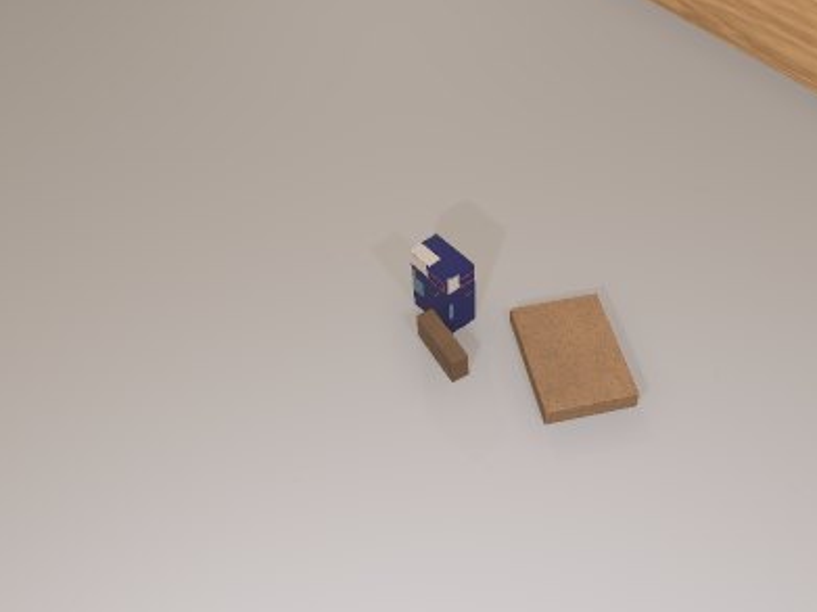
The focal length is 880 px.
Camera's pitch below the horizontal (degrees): 49 deg
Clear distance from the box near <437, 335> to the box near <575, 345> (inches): 2 inches
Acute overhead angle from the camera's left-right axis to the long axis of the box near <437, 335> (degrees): 62 deg
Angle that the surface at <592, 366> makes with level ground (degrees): 0 deg
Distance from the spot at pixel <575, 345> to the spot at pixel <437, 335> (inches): 5 inches
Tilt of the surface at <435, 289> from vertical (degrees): 0 deg
